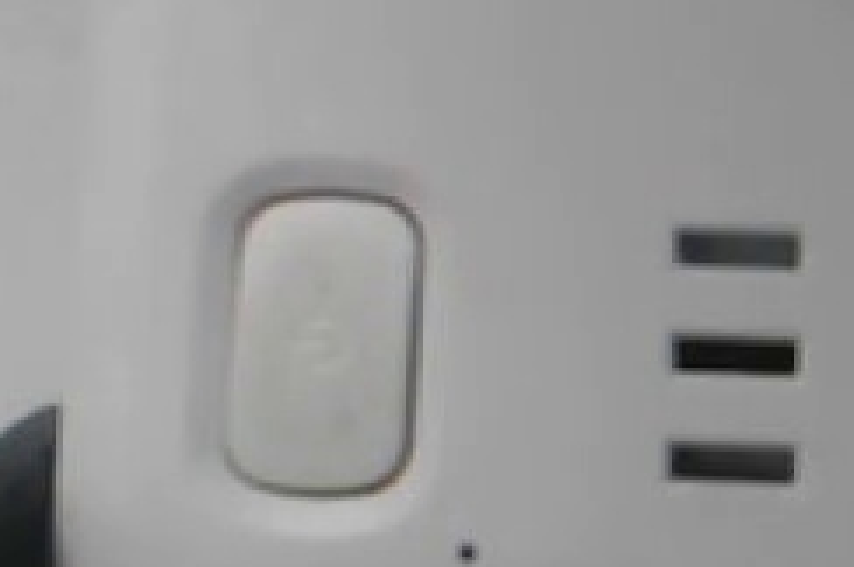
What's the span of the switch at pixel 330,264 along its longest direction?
0.7 inches.
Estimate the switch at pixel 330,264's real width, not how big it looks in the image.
0.4 inches.
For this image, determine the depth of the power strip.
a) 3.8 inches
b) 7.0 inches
a
